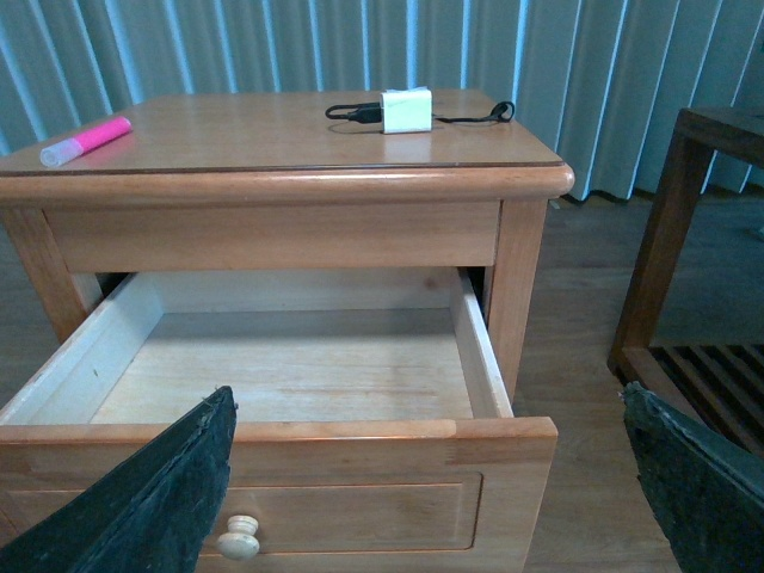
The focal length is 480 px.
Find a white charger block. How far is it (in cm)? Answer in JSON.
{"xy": [407, 110], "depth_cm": 44.6}
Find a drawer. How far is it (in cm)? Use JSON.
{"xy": [383, 456], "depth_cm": 26.6}
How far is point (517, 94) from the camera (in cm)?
140.8
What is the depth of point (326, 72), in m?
1.39
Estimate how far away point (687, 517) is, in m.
0.08
